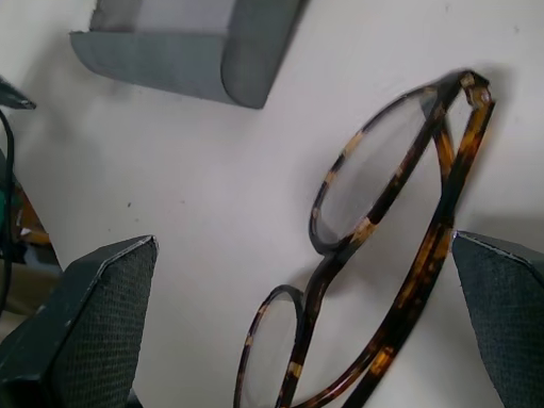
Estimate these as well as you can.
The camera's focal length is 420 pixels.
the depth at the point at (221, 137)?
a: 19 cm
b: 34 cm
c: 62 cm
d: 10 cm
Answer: a: 19 cm
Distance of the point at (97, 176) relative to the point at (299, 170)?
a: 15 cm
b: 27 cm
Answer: a: 15 cm
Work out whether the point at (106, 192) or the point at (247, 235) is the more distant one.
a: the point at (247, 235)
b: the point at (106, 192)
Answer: b: the point at (106, 192)
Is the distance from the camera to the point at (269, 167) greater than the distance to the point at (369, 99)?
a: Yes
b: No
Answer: a: Yes
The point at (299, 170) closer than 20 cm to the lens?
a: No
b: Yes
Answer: b: Yes
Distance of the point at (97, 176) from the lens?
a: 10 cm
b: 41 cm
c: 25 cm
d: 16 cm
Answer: c: 25 cm
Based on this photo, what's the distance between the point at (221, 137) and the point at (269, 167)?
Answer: 4 cm
